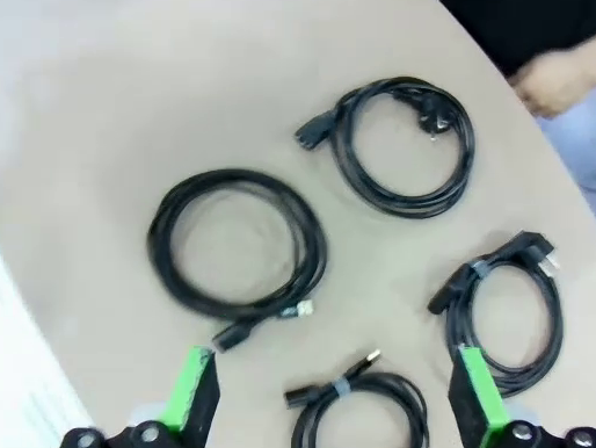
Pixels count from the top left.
(1) Looking at this photo, what's the depth of the spot at pixel x=152, y=235? Use cm.
Solution: 37.0 centimetres
(2) If you stretched a string from the spot at pixel x=24, y=38 straight to the spot at pixel x=152, y=235, how long would it be? Use cm.
Solution: 32.7 centimetres
(3) Pick the nearer of the spot at pixel x=37, y=17 and the spot at pixel x=23, y=287.
Solution: the spot at pixel x=23, y=287
(4) Does the spot at pixel x=24, y=38 fall at a range of less than 70 centimetres from the camera?
Solution: yes
(5) 54 centimetres: is the spot at pixel x=437, y=290 farther than that from the camera?
Solution: no
(6) What is the distance between the camera and the spot at pixel x=437, y=354? Use cm.
Solution: 38.0 centimetres
